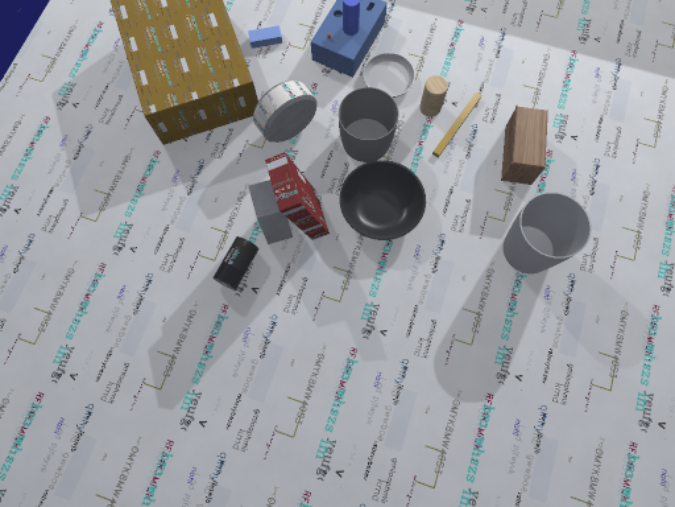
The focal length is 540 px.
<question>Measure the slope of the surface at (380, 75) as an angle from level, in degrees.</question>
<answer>0 degrees</answer>
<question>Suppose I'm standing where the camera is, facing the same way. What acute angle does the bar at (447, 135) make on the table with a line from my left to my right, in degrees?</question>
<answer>55 degrees</answer>
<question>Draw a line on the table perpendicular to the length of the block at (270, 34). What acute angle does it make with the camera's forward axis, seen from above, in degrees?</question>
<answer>12 degrees</answer>
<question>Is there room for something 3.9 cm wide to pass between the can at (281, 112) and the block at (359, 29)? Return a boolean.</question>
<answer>True</answer>
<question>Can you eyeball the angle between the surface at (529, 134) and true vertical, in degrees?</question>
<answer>90 degrees</answer>
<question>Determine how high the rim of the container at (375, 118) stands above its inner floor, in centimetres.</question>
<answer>6.8 cm</answer>
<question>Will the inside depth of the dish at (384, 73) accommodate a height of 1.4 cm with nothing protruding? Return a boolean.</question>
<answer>False</answer>
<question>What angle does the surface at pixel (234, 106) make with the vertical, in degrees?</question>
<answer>0 degrees</answer>
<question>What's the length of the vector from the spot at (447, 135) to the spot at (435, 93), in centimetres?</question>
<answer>6.4 cm</answer>
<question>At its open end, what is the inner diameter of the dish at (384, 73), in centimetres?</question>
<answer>7.1 cm</answer>
